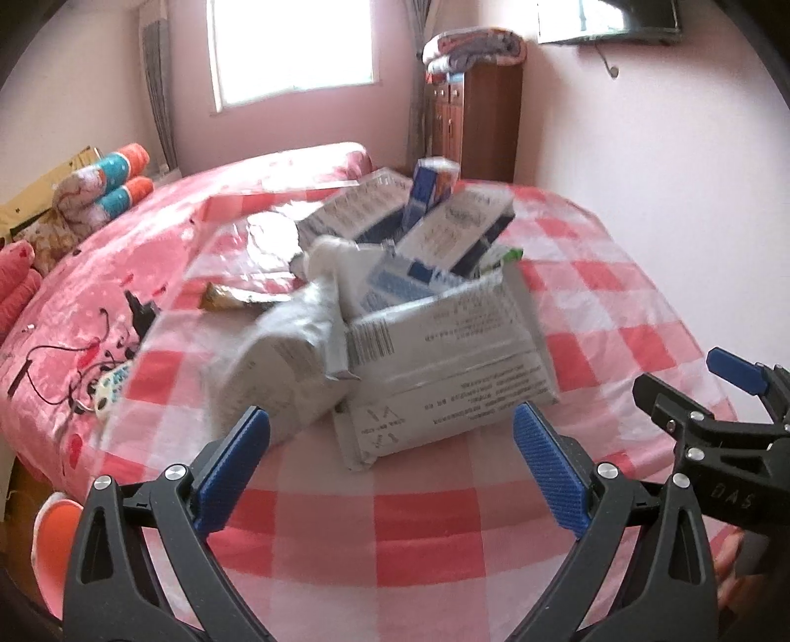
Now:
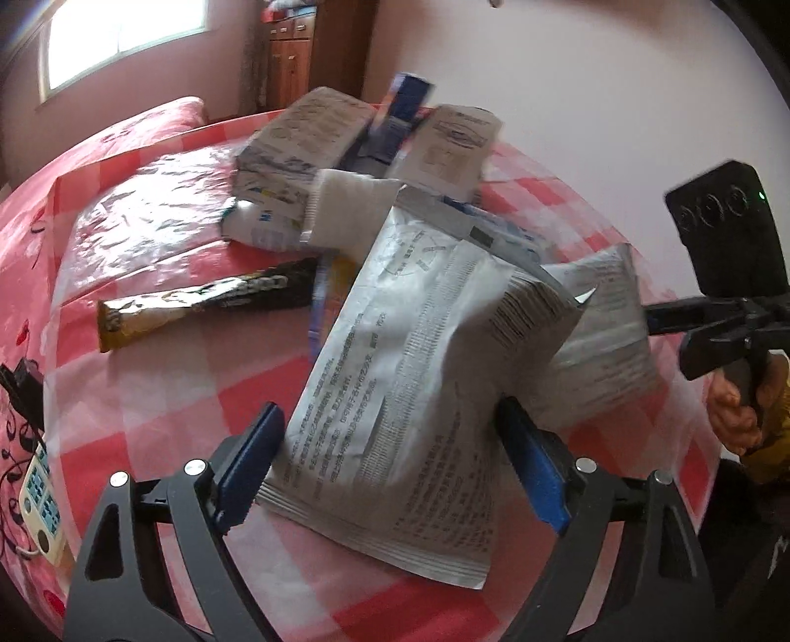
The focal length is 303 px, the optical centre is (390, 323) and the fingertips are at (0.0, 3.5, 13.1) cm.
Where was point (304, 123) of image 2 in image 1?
[350, 201]
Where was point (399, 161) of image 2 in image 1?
[410, 235]
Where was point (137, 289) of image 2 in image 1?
[233, 285]
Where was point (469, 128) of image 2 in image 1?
[477, 209]
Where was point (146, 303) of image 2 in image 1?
[233, 293]
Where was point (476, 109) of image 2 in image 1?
[499, 192]
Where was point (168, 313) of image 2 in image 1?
[237, 301]
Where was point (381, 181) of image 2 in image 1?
[370, 250]
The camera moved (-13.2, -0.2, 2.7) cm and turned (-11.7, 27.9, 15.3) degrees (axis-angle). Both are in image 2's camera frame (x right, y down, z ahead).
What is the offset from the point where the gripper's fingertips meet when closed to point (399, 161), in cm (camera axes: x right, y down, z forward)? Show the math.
In image 1: (410, 235)
Lens distortion: significant, but it mostly cancels in the depth
Without the rotation = (410, 235) rotated by (11.7, -27.9, -15.3) degrees = (209, 166)
Disparity in x = 209 - 399 = -190 px
Pixels from centre = 209 - 390 = -181 px
Depth = (focal length * move right - pixels from centre * move ahead) / disparity = (303 * (-13.2) - (-181) * 2.7) / (-190) = (-3999.6 - (-488.7)) / (-190) = -3510.9 / (-190) = 18.5 cm
Right of the camera ≈ 0.6 cm
Down from the camera ≈ -10.9 cm
Offset = (right, down, depth) - fingertips = (0.6, -10.9, 18.5) - (0.0, 3.5, 13.1) = (0.6, -14.4, 5.4) cm
Is that point where the fingertips would close? no
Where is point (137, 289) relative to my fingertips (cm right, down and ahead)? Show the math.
In image 1: (233, 285)
Lens distortion: too large to triangulate
Depth by eye ≈ 13.9 cm
Right of the camera ≈ -15.8 cm
Down from the camera ≈ -2.1 cm
Offset = (right, down, depth) - fingertips = (-15.8, -2.1, 13.9) - (0.0, 3.5, 13.1) = (-15.8, -5.6, 0.8) cm
Is that point where the fingertips would close? no
